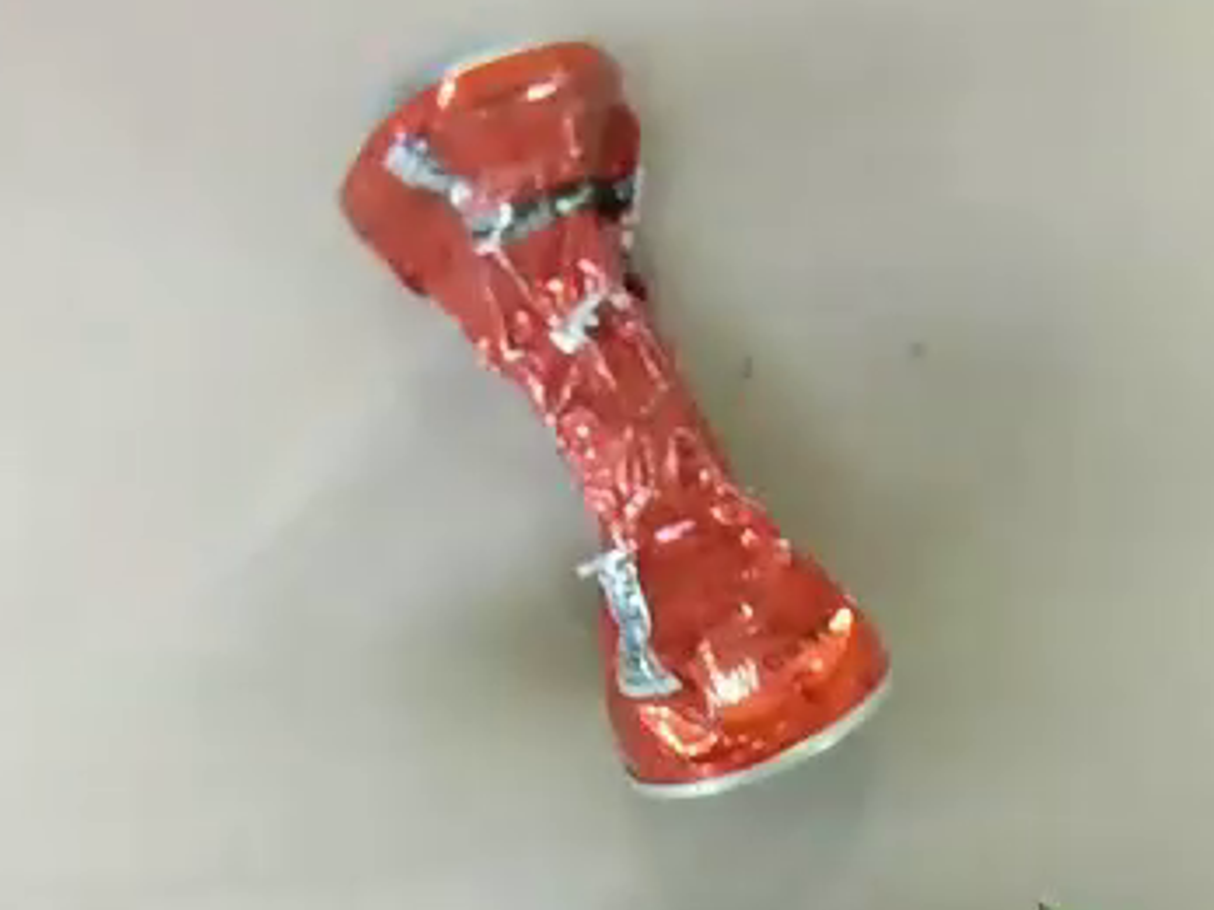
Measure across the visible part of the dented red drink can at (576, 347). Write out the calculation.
Physical span ≈ 12.2 cm
Edge pixels: (449, 72), (771, 771)
Span in pixels = √((771 - 449)² + (771 - 72)²) = 770 px
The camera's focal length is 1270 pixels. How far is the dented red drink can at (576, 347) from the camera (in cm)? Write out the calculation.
Distance = focal length · physical span / span in pixels = 1270 · 12.2 / 770 = 20.1 cm
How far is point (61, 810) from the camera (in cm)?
25.8
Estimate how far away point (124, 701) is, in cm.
25.2
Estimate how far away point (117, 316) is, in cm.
23.3
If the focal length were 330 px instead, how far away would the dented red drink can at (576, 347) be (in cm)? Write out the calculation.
Distance = focal length · physical span / span in pixels = 330 · 12.2 / 770 = 5.2 cm
